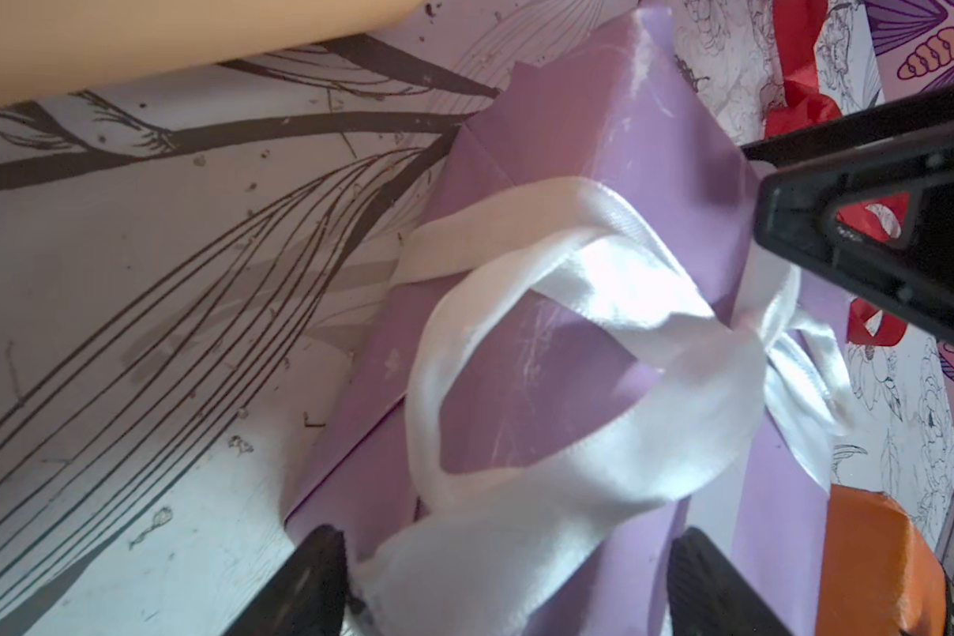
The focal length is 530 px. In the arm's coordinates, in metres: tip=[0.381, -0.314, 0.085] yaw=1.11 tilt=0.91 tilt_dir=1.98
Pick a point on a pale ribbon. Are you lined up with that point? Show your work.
Pale ribbon: pixel (530, 250)
Where the gripper would land if it went straight down: (513, 557)
Gap right in the image ≈ -0.001 m
Gap up in the image ≈ 0.051 m
Image right, in the arm's axes = (cos(yaw), sin(yaw)) = (cos(1.11), sin(1.11)) = (0.445, 0.896)
Image up, in the arm's axes = (-sin(yaw), cos(yaw)) = (-0.896, 0.445)
Move = gap right × image right + gap up × image up = -0.001 × (0.445, 0.896) + 0.051 × (-0.896, 0.445) = (-0.046, 0.022) m
Goal = tip + move = (0.381, -0.314) + (-0.046, 0.022) = (0.335, -0.292) m
Distance to move = √((-0.046)² + 0.022²) = 0.051 m
Lined up (within 0.02 m)? 0.051 ≥ 0.02, so no
